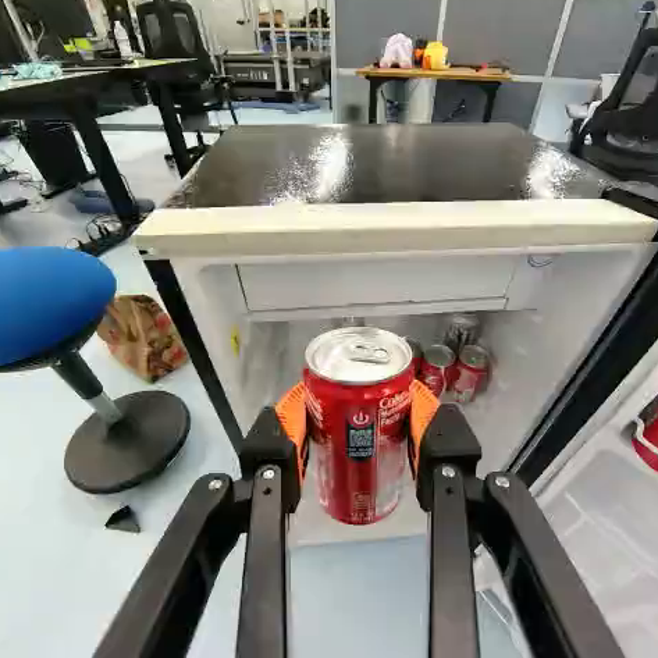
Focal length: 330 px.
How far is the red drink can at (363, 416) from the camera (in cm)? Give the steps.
True size: about 10.2 cm
Endpoints: (363, 327), (363, 523)
Size in pixels = 523 - 327 = 196 px
Distance from the camera = focal length * true size / size in pixels = 330 * 10.2 / 196 = 17.2 cm
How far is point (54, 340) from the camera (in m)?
0.535
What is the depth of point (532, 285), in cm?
42.3
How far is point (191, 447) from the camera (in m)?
0.964
